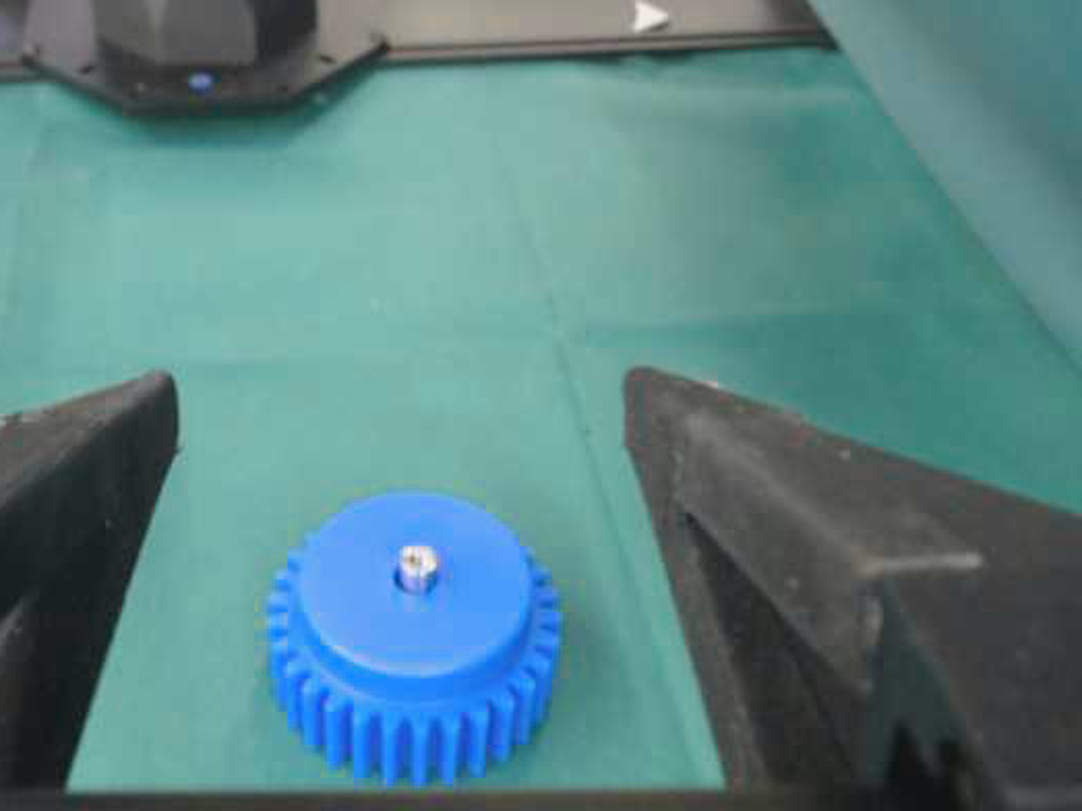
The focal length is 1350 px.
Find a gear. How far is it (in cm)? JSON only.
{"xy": [412, 613], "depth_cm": 39.7}
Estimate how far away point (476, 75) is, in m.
0.70
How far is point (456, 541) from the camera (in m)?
0.42
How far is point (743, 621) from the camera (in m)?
0.13
